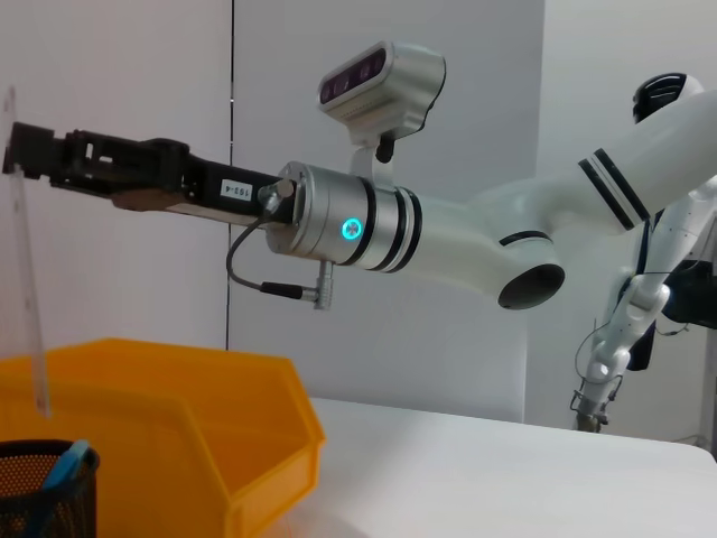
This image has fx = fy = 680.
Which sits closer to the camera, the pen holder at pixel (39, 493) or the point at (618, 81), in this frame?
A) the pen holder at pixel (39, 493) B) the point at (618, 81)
A) the pen holder at pixel (39, 493)
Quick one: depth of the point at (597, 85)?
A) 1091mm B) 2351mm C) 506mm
B) 2351mm
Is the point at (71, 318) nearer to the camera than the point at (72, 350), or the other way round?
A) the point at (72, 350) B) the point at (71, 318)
A) the point at (72, 350)
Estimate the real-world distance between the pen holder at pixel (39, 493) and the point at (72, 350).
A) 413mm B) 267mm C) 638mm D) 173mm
B) 267mm
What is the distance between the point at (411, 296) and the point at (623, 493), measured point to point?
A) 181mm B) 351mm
B) 351mm
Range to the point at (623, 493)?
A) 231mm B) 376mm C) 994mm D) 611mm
D) 611mm
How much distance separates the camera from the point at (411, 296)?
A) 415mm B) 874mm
B) 874mm
